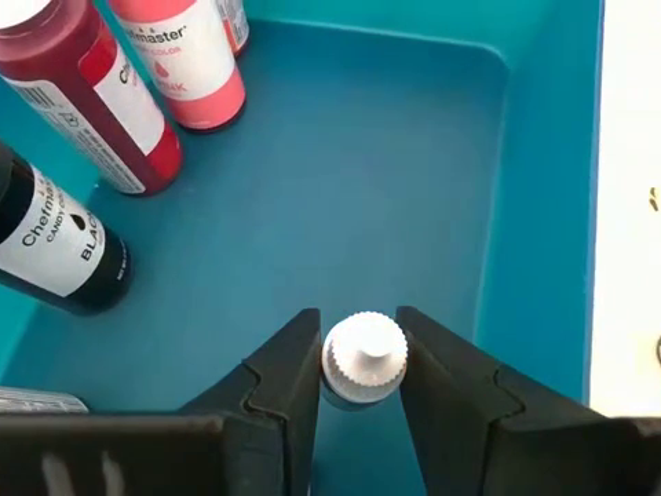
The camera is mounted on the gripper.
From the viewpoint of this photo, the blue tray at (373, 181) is 0.19 meters away.
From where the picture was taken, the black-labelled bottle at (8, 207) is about 0.11 meters away.
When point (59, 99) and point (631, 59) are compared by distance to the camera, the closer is point (59, 99).
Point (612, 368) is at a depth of 0.15 meters.
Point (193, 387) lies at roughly 0.16 meters from the camera.
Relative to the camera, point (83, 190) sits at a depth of 0.19 meters.
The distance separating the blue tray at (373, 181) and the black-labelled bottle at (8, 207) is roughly 0.13 meters.
